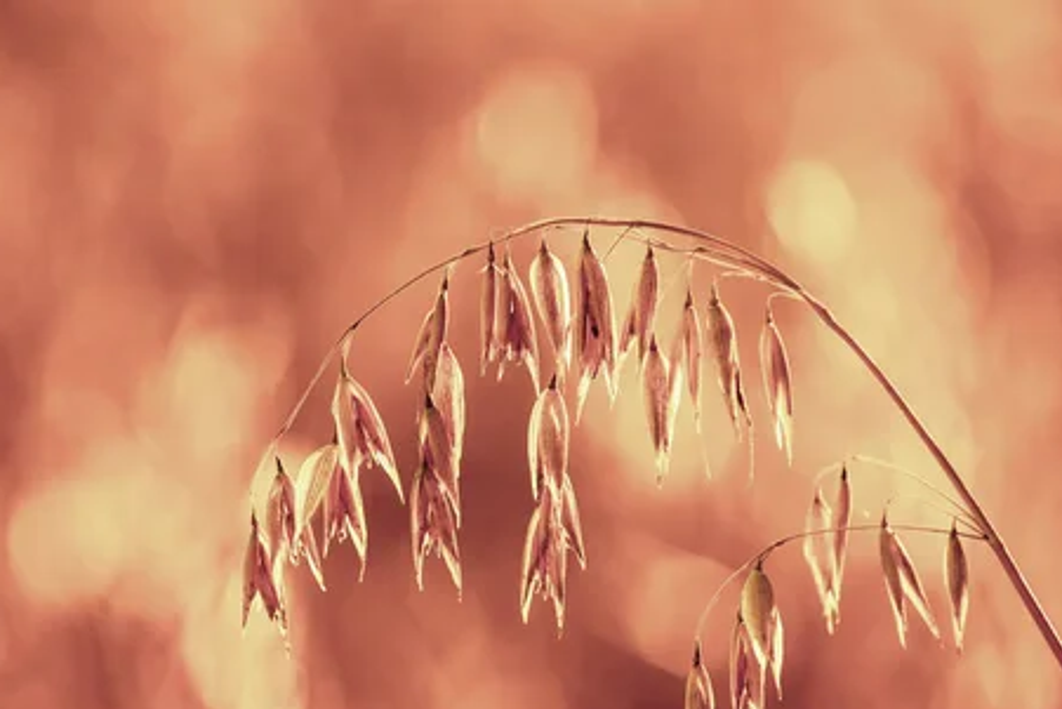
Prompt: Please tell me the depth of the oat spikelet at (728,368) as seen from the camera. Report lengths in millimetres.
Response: 307 mm.

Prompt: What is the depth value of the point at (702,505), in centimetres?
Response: 39.5 cm.

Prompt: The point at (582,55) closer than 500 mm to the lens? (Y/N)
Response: Y.

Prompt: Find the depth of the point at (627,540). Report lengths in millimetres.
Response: 396 mm.

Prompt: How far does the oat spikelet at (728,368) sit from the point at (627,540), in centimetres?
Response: 9.3 cm.

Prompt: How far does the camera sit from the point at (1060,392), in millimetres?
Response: 396 mm.

